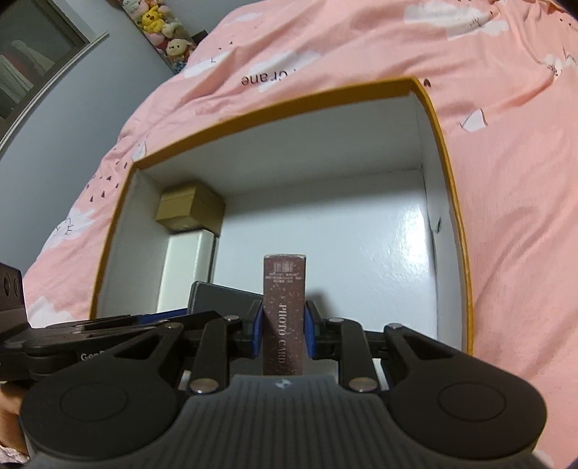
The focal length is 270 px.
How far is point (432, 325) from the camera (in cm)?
19.2
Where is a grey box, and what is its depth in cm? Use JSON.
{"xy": [224, 297], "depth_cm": 21.2}
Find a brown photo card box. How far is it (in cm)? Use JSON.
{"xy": [284, 307], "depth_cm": 13.2}
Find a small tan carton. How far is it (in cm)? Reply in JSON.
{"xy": [190, 211], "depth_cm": 27.7}
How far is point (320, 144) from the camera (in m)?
0.226
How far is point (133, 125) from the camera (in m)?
0.525
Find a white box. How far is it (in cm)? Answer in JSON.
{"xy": [190, 267], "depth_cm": 28.8}
